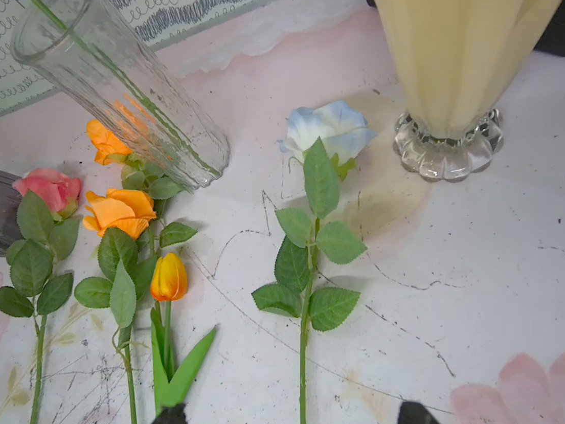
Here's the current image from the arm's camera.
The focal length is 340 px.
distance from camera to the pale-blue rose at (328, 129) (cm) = 29.2
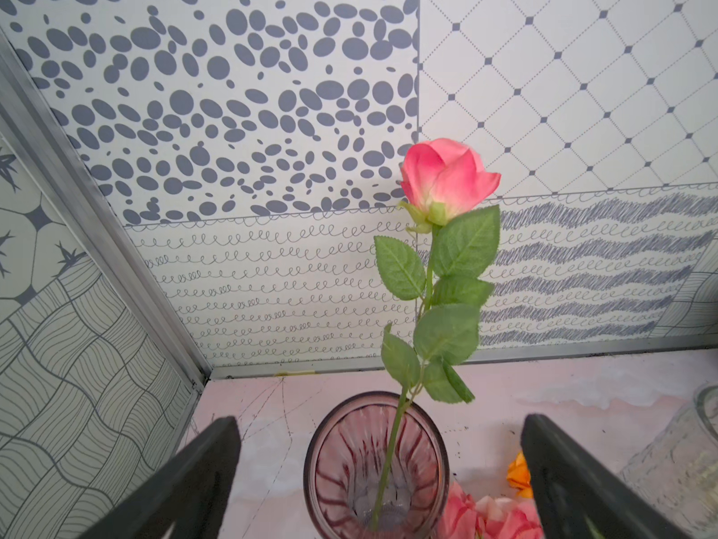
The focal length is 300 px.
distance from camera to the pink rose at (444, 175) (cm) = 20.1
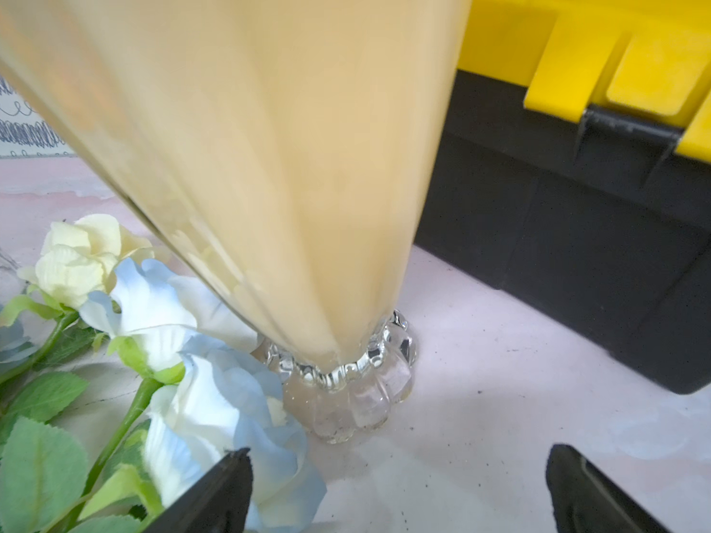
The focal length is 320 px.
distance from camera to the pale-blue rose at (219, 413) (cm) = 11.9
